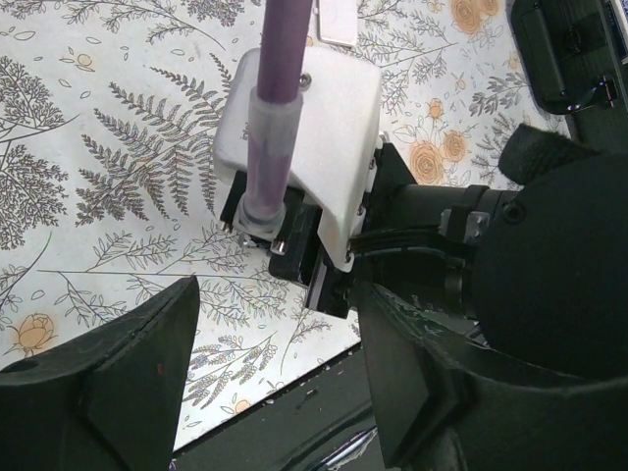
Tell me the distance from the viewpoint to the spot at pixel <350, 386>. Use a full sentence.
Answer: The estimated depth of the spot at pixel <350, 386> from the camera is 12.6 in.
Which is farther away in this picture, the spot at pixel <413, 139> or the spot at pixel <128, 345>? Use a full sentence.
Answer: Of the spot at pixel <413, 139> and the spot at pixel <128, 345>, the more remote from the camera is the spot at pixel <413, 139>.
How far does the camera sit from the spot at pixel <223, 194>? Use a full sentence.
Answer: From the viewpoint of this photo, the spot at pixel <223, 194> is 11.1 in away.
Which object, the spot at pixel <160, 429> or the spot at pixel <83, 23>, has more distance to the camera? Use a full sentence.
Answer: Between the spot at pixel <83, 23> and the spot at pixel <160, 429>, the one that lies farther from the camera is the spot at pixel <83, 23>.
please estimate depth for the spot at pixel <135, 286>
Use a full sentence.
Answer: Measured from the camera, the spot at pixel <135, 286> is 9.7 in away.
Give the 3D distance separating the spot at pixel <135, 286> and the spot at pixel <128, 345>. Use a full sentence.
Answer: Going straight from the spot at pixel <135, 286> to the spot at pixel <128, 345> covers 7.0 in.
